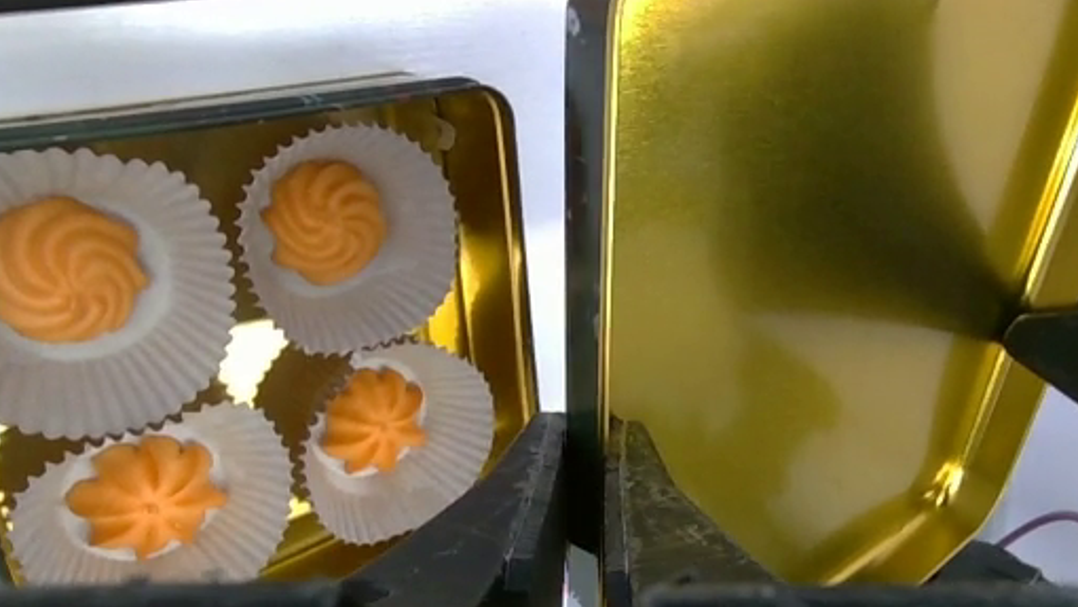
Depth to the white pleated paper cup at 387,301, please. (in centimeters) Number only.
29.4
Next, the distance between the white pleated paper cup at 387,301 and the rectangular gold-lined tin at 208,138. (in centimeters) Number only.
8.1
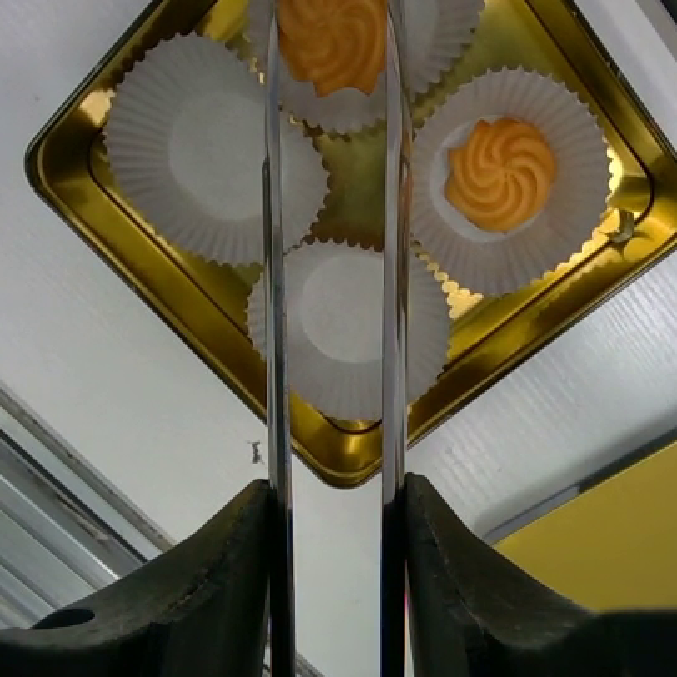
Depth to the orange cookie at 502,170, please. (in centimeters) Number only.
24.5
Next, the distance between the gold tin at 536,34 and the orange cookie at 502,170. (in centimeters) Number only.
5.0
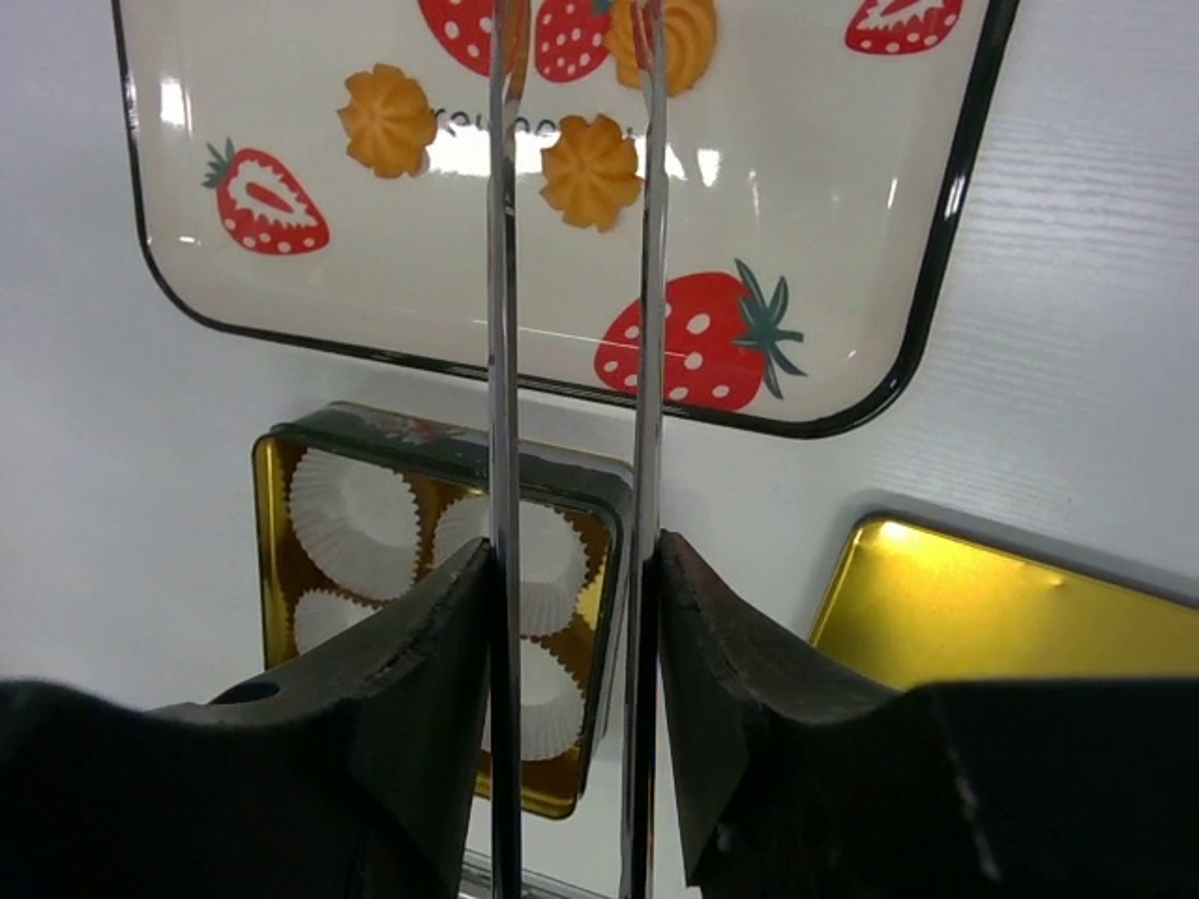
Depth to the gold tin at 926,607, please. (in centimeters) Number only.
32.4
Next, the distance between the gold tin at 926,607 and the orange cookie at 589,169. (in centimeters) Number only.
23.6
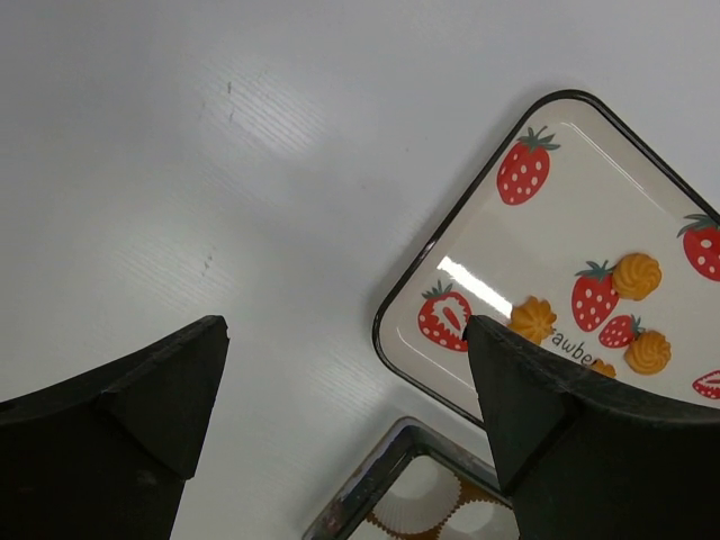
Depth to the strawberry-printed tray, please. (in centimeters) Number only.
37.0
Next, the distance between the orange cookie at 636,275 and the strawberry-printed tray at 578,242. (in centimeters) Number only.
5.9
